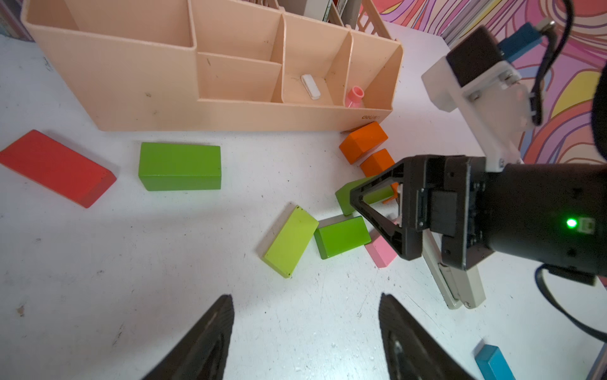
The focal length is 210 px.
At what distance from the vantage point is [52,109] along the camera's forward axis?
182 mm

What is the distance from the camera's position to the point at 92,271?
153 mm

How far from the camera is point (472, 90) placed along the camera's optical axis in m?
0.154

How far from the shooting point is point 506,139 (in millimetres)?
148

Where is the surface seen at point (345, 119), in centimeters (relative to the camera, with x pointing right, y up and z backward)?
(5.2, 8.1, -27.3)

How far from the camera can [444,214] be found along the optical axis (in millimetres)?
140

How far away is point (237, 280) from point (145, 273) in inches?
2.73

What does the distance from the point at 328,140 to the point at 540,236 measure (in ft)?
0.700

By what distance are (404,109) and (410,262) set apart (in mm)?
261

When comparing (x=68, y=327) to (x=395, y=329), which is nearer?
(x=395, y=329)

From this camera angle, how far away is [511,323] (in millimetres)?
288

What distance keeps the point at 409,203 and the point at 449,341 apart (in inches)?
7.87

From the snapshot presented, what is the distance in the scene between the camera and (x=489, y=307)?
0.932 feet

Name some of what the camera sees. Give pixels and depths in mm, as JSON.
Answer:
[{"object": "tilted lime block", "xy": [291, 241], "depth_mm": 202}, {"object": "tan box", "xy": [131, 83], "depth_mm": 154}, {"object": "lone green block", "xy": [179, 167], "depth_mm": 175}, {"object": "pink block", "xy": [381, 252], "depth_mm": 235}, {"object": "red block", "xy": [56, 168], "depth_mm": 156}]

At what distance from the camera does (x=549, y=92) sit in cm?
48.9

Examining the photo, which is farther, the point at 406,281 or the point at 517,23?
the point at 517,23

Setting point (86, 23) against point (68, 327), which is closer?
point (68, 327)

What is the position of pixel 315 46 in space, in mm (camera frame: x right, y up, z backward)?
(12, 148, -238)
